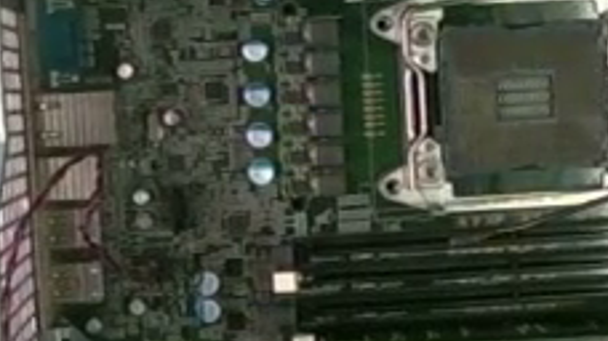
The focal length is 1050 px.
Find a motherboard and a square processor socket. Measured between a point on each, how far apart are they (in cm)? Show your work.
Motherboard: at (478, 179), depth ≈ 36.0 cm
Square processor socket: at (526, 91), depth ≈ 35.9 cm
Gap across the image ≈ 3.4 cm
Depth gap = 36.0 - 35.9 = 0.1 cm
Total distance = √(gap across the image² + depth gap²) = √(3.4² + 0.1²) = 3.4 cm
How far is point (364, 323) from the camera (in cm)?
35.6
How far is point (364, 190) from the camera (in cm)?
36.1
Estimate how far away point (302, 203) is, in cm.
36.0
